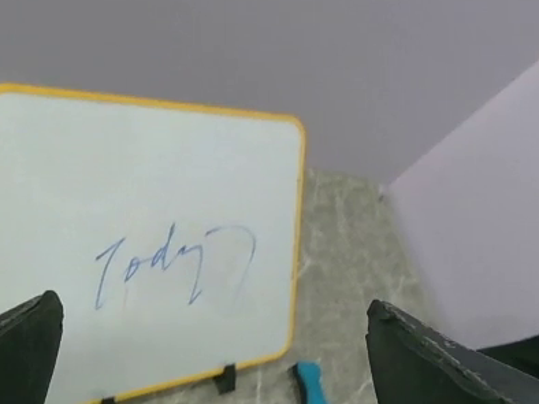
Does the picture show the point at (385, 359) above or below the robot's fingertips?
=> below
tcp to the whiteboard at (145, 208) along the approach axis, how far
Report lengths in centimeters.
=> 25.9cm
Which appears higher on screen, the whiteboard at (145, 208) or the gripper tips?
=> the whiteboard at (145, 208)
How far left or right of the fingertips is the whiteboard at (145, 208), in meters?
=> 0.078m to the left
